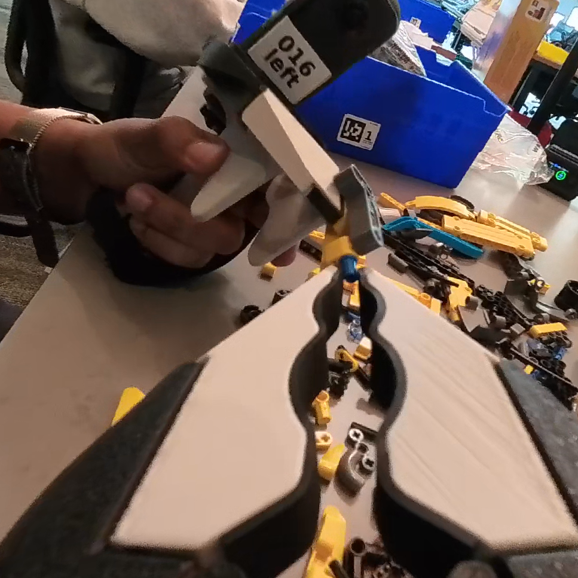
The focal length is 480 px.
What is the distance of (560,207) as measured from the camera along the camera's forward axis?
0.63m

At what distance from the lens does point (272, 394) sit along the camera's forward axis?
3.49 inches

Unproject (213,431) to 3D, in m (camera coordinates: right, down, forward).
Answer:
(-0.012, 0.024, 0.082)

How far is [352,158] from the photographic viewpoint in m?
0.54

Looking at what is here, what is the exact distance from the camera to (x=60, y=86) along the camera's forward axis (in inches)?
39.24

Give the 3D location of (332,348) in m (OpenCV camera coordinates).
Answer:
(0.028, 0.036, 0.282)

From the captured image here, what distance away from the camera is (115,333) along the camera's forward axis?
9.87 inches

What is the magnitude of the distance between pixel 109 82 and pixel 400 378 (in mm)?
1001

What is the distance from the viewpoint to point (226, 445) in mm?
79

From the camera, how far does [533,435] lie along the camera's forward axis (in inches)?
2.89

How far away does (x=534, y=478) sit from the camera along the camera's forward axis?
0.218 ft

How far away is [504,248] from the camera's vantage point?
425 mm

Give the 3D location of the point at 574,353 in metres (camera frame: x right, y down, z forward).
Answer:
(0.226, 0.052, 0.345)
